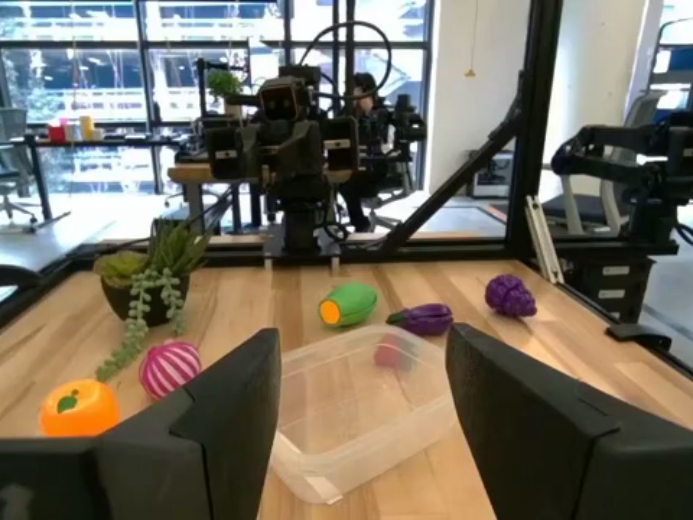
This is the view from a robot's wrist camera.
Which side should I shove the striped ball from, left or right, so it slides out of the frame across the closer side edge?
right
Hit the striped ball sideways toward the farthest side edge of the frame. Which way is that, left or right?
right
